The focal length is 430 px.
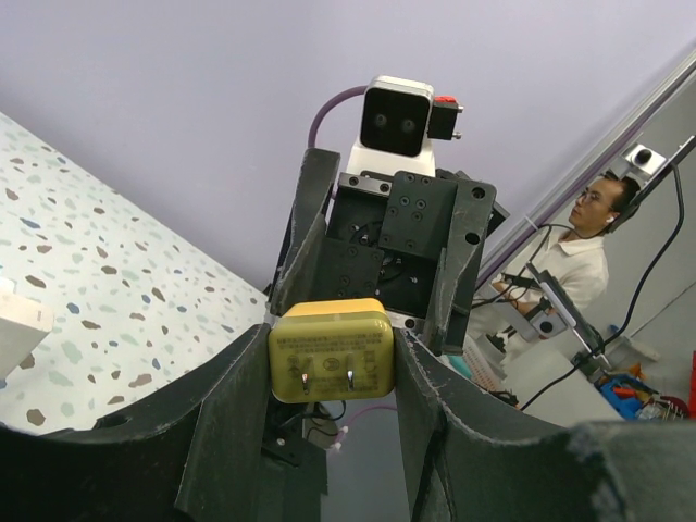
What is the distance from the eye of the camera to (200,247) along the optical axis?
78.1 cm

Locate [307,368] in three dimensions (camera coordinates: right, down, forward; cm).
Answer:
(-1.6, 3.4, 13.8)

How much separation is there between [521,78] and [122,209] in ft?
2.279

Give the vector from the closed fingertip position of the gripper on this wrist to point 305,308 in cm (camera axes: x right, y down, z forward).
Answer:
(-1.0, -0.9, 0.5)

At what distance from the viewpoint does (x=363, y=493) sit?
53.6 centimetres

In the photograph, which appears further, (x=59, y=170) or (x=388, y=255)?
(x=59, y=170)

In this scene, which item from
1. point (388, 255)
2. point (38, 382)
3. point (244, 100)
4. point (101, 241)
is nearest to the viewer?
point (388, 255)

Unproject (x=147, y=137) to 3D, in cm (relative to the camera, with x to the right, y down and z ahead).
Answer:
(-34.7, -21.2, 70.2)

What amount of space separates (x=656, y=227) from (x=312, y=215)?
2.699m

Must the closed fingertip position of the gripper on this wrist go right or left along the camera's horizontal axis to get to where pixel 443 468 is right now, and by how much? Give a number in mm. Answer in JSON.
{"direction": "right", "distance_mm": 23}

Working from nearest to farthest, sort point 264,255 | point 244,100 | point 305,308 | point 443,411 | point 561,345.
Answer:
point 443,411 < point 305,308 < point 244,100 < point 264,255 < point 561,345

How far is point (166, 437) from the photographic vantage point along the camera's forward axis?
0.061 metres

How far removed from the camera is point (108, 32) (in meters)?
0.640

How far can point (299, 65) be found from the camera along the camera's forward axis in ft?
2.240

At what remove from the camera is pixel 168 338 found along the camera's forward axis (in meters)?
0.517

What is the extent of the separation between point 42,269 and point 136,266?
5.06 inches

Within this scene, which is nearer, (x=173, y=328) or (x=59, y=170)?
(x=173, y=328)

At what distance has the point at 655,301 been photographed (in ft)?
8.417

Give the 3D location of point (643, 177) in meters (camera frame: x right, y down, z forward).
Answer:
(0.504, -0.151, 0.733)

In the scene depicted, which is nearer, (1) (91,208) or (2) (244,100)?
(1) (91,208)

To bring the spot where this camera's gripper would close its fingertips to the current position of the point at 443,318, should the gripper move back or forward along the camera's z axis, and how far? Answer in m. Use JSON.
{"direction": "forward", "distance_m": 0.029}

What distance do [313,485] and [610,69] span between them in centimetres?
80.4

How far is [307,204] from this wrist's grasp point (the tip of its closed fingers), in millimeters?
101

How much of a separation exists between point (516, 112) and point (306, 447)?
637mm

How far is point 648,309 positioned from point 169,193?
112.22 inches

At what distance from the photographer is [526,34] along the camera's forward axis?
691 mm

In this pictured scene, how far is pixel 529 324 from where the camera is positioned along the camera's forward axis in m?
0.847
